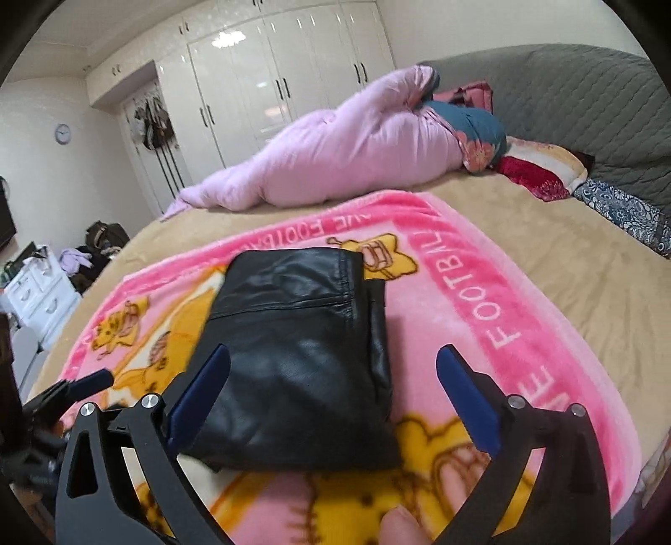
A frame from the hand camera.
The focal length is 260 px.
From where this photo was taken, how far away is the blanket near (482, 319)? Reply in plain English. 28.5 centimetres from the camera.
Quick check: how far is point (168, 215) from point (197, 78)? Reply in plain English. ~159.9 centimetres
Is point (428, 431) more in the foreground than point (462, 233)? Yes
